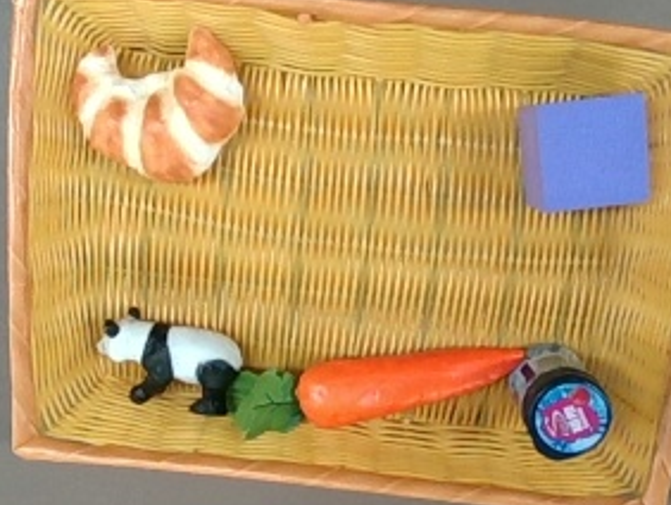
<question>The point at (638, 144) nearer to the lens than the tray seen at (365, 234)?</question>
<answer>yes</answer>
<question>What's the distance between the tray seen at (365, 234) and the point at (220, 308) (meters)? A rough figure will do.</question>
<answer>roughly 0.10 m</answer>
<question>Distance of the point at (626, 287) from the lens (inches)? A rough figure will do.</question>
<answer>roughly 22 in</answer>
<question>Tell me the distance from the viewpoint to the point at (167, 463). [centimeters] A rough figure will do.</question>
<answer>roughly 54 cm</answer>
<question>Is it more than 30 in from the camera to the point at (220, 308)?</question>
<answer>no</answer>
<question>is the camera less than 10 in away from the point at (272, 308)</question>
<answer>no</answer>
